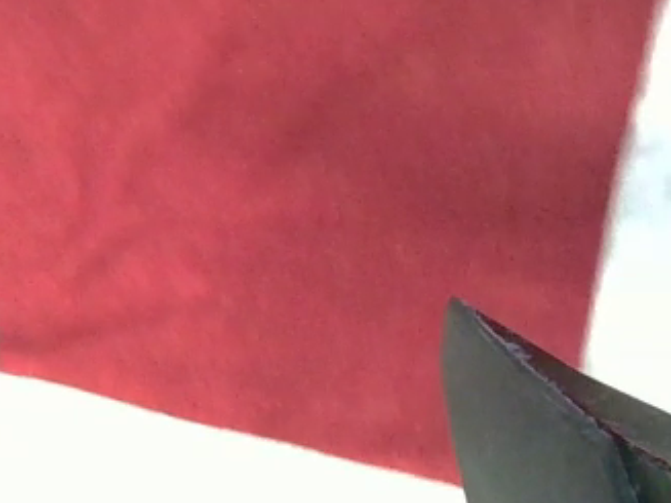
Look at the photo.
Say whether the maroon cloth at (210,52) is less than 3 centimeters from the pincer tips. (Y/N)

N

